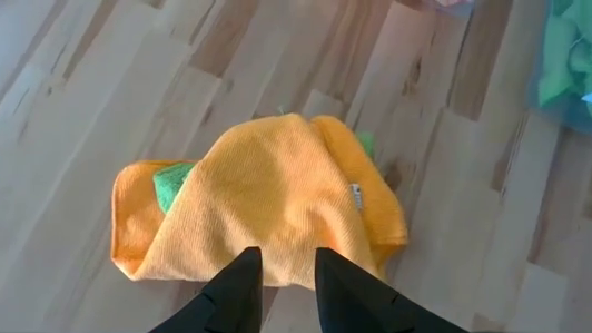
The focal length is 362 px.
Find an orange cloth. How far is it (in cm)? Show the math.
Position in the image: (268, 201)
Endpoints: (113, 192), (400, 206)
Span in the image = √((400 − 113)² + (206 − 192)²) = 287 px
True span ≈ 24.6 cm
Depth = focal length × true span ÷ span in the image = 362 × 24.6 ÷ 287 = 31.0 cm
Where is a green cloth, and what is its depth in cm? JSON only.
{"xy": [170, 181], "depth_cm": 31.3}
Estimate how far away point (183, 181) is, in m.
0.311
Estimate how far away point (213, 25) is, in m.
0.377
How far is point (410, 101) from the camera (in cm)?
38.0
